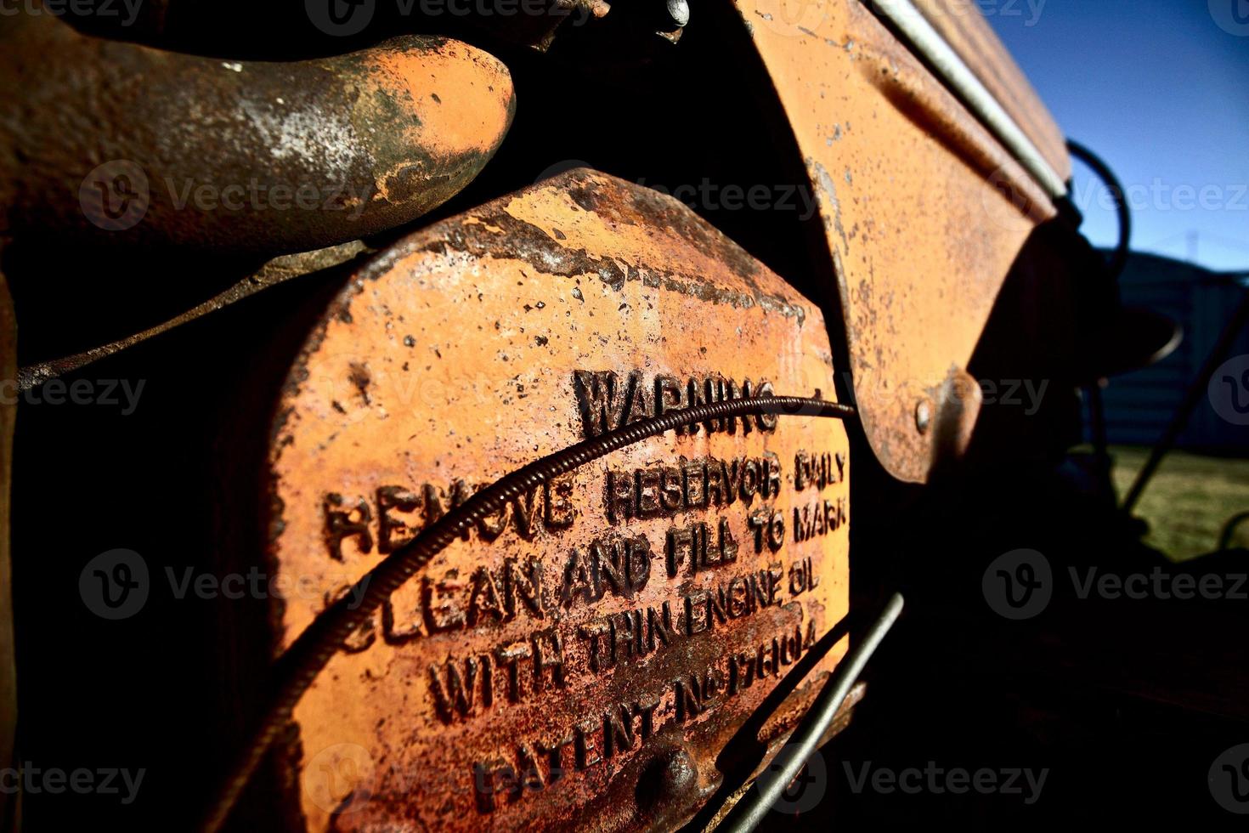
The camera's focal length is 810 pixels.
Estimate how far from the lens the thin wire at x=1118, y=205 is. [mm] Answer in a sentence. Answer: The scene depth at the thin wire at x=1118, y=205 is 904 mm.
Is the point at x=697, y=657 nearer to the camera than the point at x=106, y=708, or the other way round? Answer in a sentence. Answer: Comparing the point at x=106, y=708 and the point at x=697, y=657, the smaller distance from the camera belongs to the point at x=106, y=708.
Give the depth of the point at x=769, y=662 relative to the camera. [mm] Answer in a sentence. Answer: The camera sees the point at x=769, y=662 at a depth of 382 mm.
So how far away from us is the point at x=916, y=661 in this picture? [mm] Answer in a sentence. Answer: The point at x=916, y=661 lies at roughly 525 mm from the camera.
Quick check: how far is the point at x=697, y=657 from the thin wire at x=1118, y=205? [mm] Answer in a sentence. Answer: The 3D distance between the point at x=697, y=657 and the thin wire at x=1118, y=205 comes to 833 mm.
